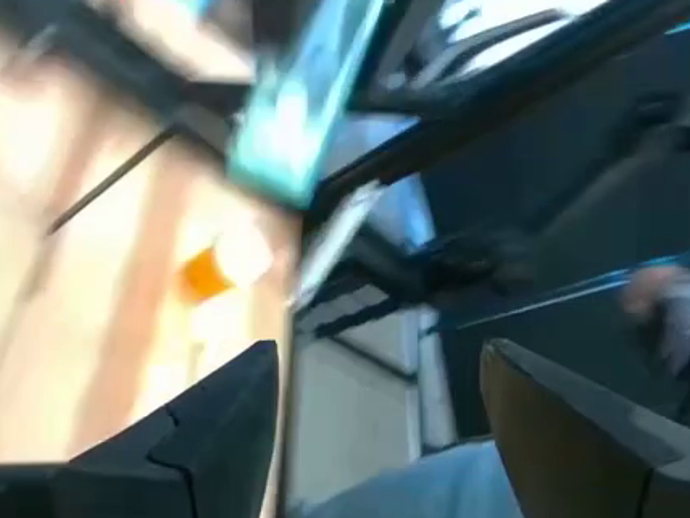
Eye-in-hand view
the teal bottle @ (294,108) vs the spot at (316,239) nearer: The teal bottle @ (294,108).
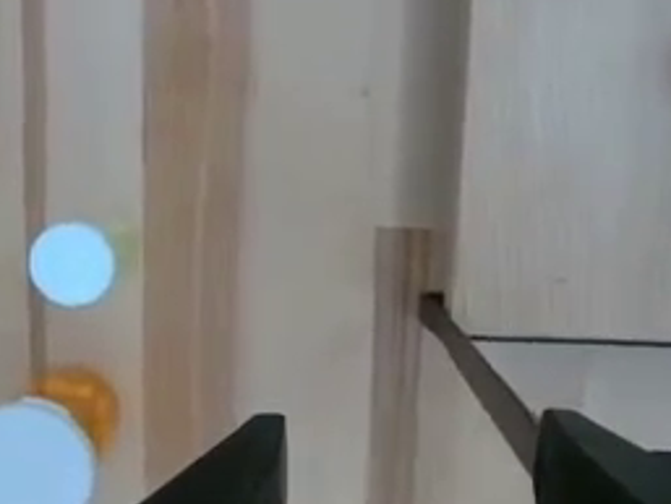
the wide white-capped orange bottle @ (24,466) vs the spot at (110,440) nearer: The wide white-capped orange bottle @ (24,466).
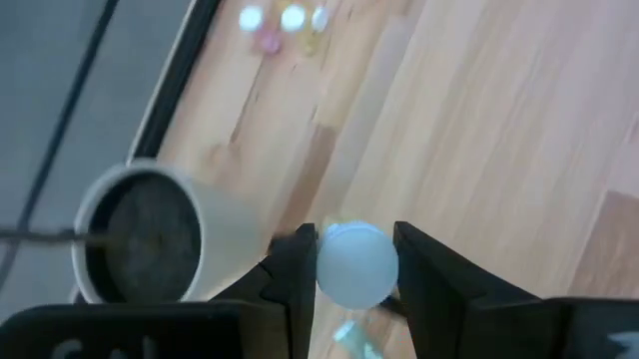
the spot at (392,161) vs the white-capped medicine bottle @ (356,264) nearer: The white-capped medicine bottle @ (356,264).
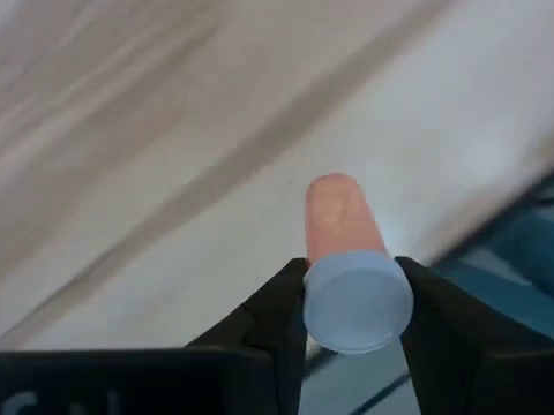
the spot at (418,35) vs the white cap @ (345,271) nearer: The white cap @ (345,271).
